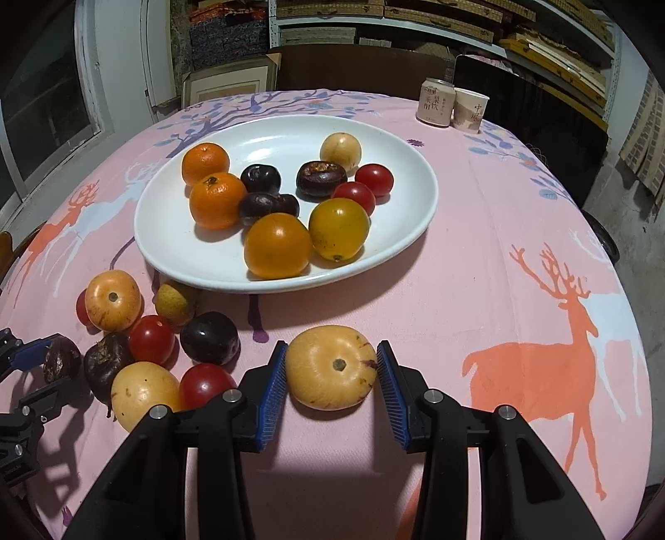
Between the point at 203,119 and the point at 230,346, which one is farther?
the point at 203,119

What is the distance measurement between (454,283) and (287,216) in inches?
4.69

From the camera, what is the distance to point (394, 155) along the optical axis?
230mm

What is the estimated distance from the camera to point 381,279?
166 millimetres

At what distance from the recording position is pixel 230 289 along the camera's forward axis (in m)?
0.116

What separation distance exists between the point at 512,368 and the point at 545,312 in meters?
0.065

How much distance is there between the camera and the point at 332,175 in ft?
0.627

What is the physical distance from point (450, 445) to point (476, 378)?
0.086m

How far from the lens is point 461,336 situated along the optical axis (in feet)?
0.459

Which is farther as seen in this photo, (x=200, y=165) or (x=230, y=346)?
(x=200, y=165)

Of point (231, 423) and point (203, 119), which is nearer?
point (231, 423)

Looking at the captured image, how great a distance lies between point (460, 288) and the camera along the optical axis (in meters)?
0.162

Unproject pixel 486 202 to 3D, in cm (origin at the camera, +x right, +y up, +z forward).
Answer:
(16.4, 8.6, 23.0)

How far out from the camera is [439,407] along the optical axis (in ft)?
0.235

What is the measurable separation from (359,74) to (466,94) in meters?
0.936

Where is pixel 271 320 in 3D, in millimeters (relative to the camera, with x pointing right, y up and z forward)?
(-37, -22, 146)

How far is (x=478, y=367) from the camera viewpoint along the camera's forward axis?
0.417 feet
